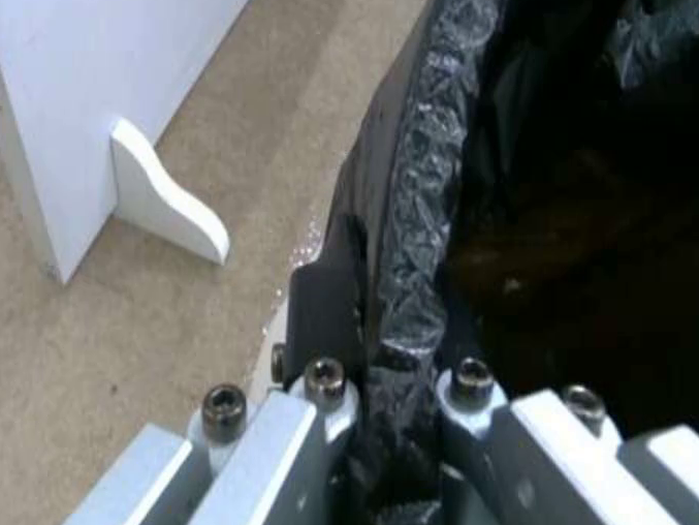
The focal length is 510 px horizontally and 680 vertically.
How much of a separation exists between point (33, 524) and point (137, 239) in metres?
0.253

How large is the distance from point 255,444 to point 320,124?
2.290 feet

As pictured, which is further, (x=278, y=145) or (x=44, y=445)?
(x=278, y=145)

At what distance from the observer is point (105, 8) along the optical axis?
452 millimetres

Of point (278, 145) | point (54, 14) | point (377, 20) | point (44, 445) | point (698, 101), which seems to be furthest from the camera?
point (377, 20)

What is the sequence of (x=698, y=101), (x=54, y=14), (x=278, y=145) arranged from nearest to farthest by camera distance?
(x=698, y=101), (x=54, y=14), (x=278, y=145)

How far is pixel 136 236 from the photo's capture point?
1.951ft

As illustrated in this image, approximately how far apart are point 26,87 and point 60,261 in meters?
0.166

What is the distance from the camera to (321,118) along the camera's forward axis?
0.759m

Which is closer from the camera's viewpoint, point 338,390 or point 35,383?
point 338,390

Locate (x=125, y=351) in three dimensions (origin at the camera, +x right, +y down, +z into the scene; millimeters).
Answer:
(-243, 72, 532)

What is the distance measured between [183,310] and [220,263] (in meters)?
0.063

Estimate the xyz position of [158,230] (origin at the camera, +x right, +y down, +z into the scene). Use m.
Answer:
(-0.232, -0.029, 0.598)

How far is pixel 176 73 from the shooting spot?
63.8 cm

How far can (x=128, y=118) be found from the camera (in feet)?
1.801

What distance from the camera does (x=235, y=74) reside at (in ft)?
2.482

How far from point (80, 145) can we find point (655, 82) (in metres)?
0.475

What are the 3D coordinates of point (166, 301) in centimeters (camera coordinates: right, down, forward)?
(-21.1, 3.3, 56.9)

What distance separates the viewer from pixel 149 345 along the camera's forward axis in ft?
1.773

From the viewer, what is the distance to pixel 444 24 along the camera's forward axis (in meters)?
0.110

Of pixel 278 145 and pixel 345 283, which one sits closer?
pixel 345 283

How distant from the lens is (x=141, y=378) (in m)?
0.523
